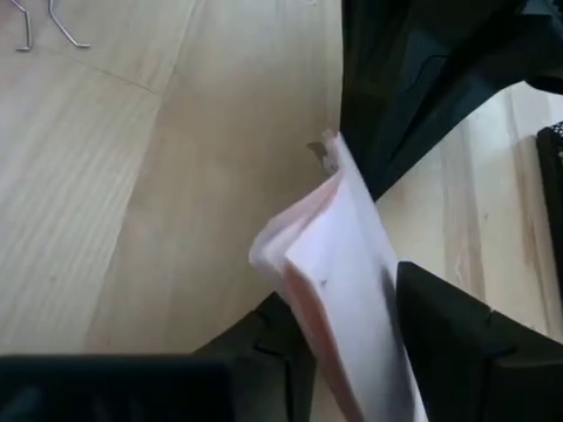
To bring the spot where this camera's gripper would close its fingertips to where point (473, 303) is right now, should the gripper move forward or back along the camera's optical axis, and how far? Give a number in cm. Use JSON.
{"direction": "back", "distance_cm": 3.6}

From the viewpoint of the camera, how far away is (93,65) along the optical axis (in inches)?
4.06

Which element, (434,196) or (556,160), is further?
(556,160)

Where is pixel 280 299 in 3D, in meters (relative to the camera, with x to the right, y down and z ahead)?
(0.000, 0.019, 0.081)

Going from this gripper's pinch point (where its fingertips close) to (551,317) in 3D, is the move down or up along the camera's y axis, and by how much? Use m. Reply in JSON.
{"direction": "down", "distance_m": 0.036}

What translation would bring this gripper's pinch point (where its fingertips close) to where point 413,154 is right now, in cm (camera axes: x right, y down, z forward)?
(2.0, -3.7, 0.9)

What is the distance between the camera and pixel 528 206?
0.202 meters

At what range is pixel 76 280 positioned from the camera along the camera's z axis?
0.087 meters

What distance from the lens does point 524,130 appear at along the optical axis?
22.8 centimetres

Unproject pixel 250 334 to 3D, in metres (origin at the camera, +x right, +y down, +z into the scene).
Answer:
(-0.005, 0.021, 0.066)

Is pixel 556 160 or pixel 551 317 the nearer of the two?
pixel 551 317

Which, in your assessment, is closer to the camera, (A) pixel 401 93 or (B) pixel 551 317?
(A) pixel 401 93

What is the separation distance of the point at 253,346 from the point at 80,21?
3.79 inches

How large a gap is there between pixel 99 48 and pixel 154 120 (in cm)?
2.3

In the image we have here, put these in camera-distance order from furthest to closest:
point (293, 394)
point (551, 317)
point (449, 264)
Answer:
1. point (551, 317)
2. point (449, 264)
3. point (293, 394)

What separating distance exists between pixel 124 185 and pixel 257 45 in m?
0.070

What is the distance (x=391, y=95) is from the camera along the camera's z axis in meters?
0.106

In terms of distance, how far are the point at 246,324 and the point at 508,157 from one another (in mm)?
200

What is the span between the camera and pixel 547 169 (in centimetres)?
21.6

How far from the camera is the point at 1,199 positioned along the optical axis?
0.085m

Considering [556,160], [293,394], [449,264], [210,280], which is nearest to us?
[293,394]

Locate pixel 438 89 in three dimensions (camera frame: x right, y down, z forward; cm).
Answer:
(4.7, -3.7, 11.1)

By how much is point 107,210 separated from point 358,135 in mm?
70

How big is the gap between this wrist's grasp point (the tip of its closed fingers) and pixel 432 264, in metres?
0.055

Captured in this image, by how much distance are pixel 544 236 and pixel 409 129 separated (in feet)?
0.481

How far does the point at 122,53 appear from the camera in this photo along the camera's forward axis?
0.355 feet

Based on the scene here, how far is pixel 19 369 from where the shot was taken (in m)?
0.037
